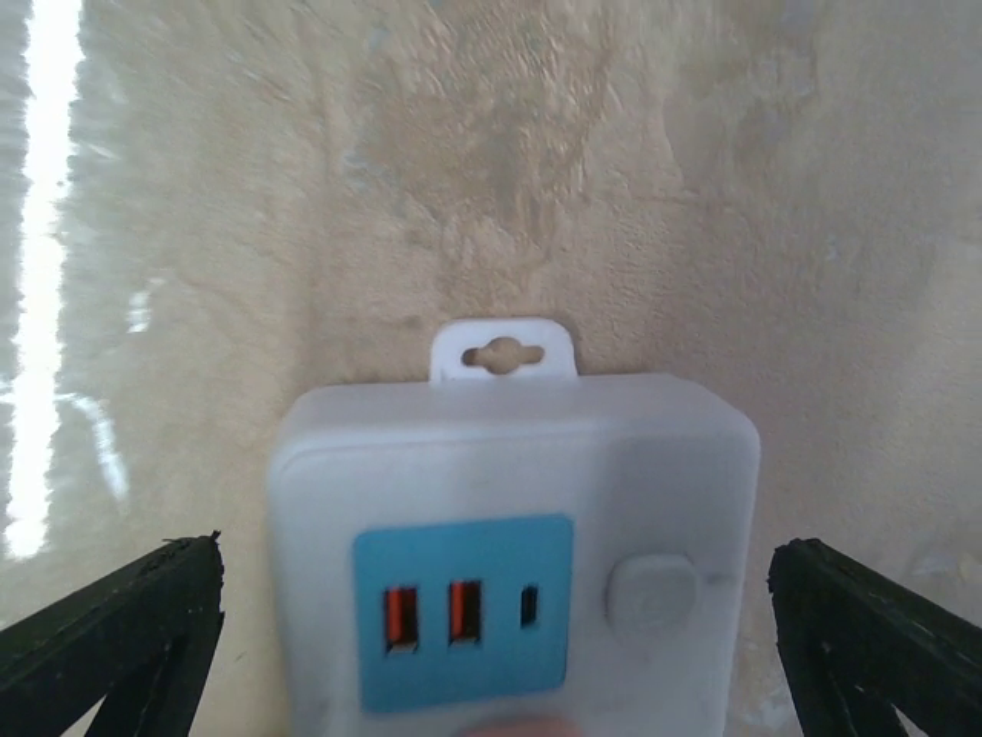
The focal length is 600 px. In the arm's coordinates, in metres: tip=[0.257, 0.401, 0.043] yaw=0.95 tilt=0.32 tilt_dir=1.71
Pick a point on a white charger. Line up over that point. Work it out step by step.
White charger: at (513, 545)
Going straight down, the gripper lands at: (495, 574)
Offset right in the image ≈ 0.002 m
Offset up in the image ≈ 0.006 m
Image right, in the arm's axes = (cos(yaw), sin(yaw)) = (cos(0.95), sin(0.95)) = (0.582, 0.813)
Image up, in the arm's axes = (-sin(yaw), cos(yaw)) = (-0.813, 0.582)
Move = offset right × image right + offset up × image up = 0.002 × (0.582, 0.813) + 0.006 × (-0.813, 0.582) = (-0.004, 0.005) m
Target = tip + move = (0.257, 0.401) + (-0.004, 0.005) = (0.253, 0.406) m
Length of the move = √((-0.004)² + 0.005²) = 0.006 m
Lined up already (within 0.02 m)? 0.006 < 0.02, so yes
